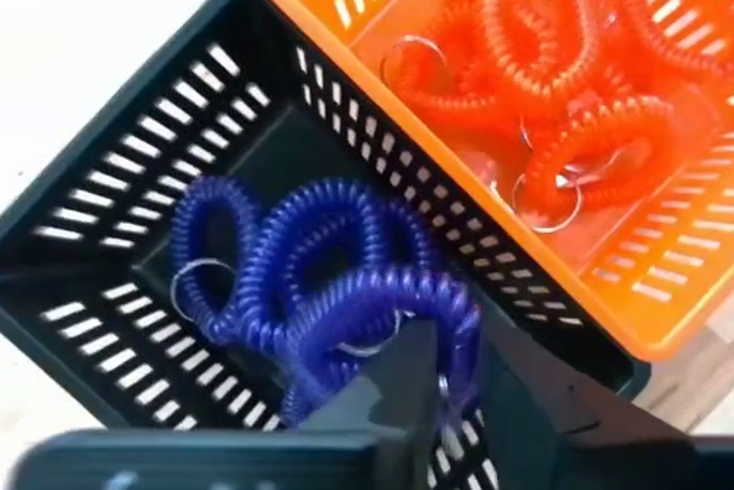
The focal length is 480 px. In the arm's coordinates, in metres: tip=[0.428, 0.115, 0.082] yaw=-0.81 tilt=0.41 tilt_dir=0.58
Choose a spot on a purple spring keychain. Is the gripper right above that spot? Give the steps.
Purple spring keychain: at (385, 304)
Where the gripper would land: (463, 339)
Gap right in the picture ≈ -0.019 m
Gap up in the picture ≈ 0.007 m
Picture right, in the arm's axes = (cos(yaw), sin(yaw)) = (cos(-0.81), sin(-0.81)) = (0.689, -0.724)
Picture up, in the arm's axes = (-sin(yaw), cos(yaw)) = (0.724, 0.689)
Move = gap right × picture right + gap up × picture up = -0.019 × (0.689, -0.724) + 0.007 × (0.724, 0.689) = (-0.008, 0.019) m
New position = tip + move = (0.428, 0.115) + (-0.008, 0.019) = (0.420, 0.134) m
Length of the move = √((-0.008)² + 0.019²) = 0.021 m
Lined up (within 0.02 m)? 0.021 ≥ 0.02, so no
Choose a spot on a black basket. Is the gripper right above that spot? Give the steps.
Black basket: at (108, 266)
Where the gripper would land: (463, 339)
Gap right in the picture ≈ -0.112 m
Gap up in the picture ≈ 0.018 m
Picture right, in the arm's axes = (cos(yaw), sin(yaw)) = (cos(-0.81), sin(-0.81)) = (0.689, -0.724)
Picture up, in the arm's axes = (-sin(yaw), cos(yaw)) = (0.724, 0.689)
Move = gap right × picture right + gap up × picture up = -0.112 × (0.689, -0.724) + 0.018 × (0.724, 0.689) = (-0.064, 0.093) m
New position = tip + move = (0.428, 0.115) + (-0.064, 0.093) = (0.364, 0.208) m
Length of the move = √((-0.064)² + 0.093²) = 0.113 m
Lined up (within 0.02 m)? 0.113 ≥ 0.02, so no
